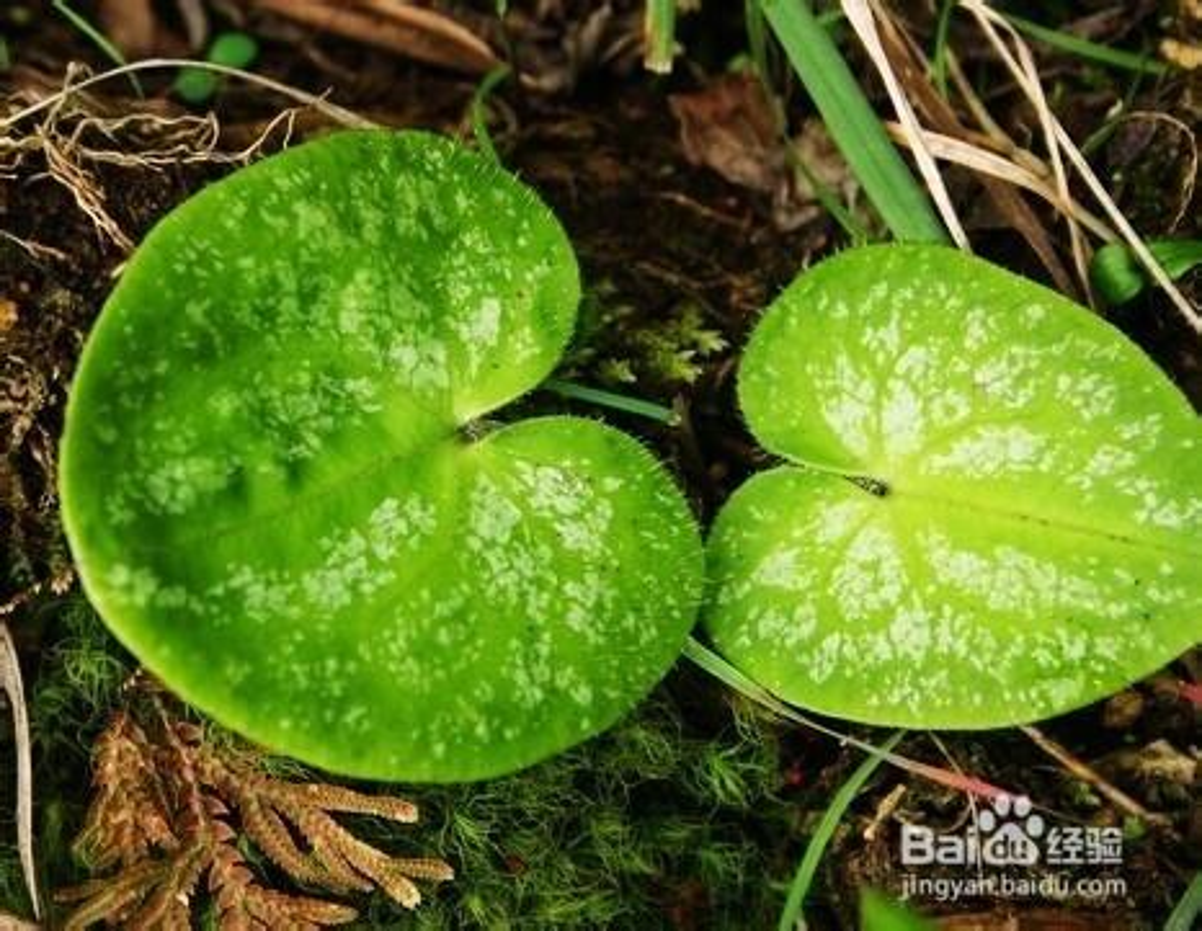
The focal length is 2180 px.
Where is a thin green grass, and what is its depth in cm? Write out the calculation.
Location: (829, 834)
Opposite edges: (777, 929), (898, 731)
Size in the image = √((898 − 777)² + (929 − 731)²) = 232 px
Real size ≈ 2.4 cm
Distance from the camera = focal length × real size ÷ size in the image = 2180 × 2.4 ÷ 232 = 22.6 cm
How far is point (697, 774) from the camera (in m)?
0.230
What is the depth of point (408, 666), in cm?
20.4
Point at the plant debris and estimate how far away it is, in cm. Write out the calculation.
Location: (212, 826)
Opposite edges: (88, 811), (450, 878)
Size in the image = √((450 − 88)² + (878 − 811)²) = 368 px
Real size ≈ 3.7 cm
Distance from the camera = focal length × real size ÷ size in the image = 2180 × 3.7 ÷ 368 = 21.9 cm
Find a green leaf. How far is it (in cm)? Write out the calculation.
Location: (367, 473)
Opposite edges: (192, 199), (548, 751)
Size in the image = √((548 − 192)² + (751 − 199)²) = 657 px
Real size ≈ 6.2 cm
Distance from the camera = focal length × real size ÷ size in the image = 2180 × 6.2 ÷ 657 = 20.6 cm
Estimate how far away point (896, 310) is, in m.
0.223
